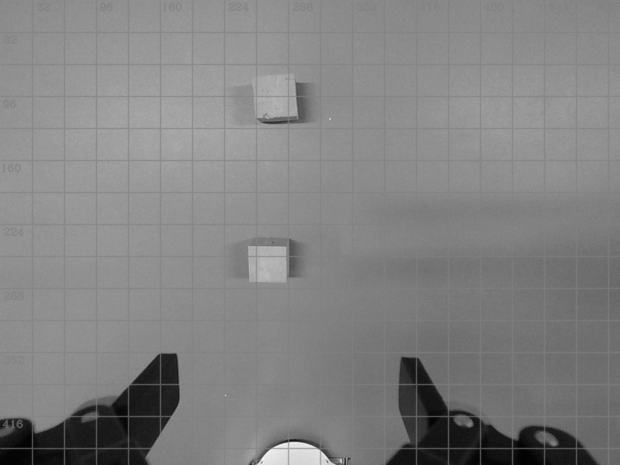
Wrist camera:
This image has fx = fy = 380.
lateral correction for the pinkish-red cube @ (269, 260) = left
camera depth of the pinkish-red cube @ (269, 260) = 58.7 cm
